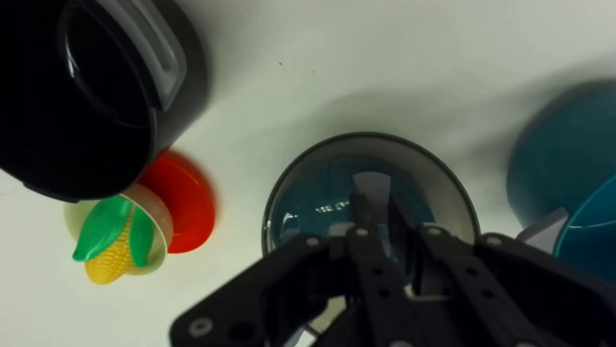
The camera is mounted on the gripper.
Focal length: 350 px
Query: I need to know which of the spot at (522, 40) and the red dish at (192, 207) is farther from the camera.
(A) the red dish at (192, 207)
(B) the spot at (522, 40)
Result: A
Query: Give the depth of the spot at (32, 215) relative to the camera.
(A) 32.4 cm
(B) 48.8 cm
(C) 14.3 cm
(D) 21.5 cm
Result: A
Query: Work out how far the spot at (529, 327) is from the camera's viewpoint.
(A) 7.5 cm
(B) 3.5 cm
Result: A
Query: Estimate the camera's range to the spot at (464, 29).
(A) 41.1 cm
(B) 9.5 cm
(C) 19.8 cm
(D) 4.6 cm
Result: C
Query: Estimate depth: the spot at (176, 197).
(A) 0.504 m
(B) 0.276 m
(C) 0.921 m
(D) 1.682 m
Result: B
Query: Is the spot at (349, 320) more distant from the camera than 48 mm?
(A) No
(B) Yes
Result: B
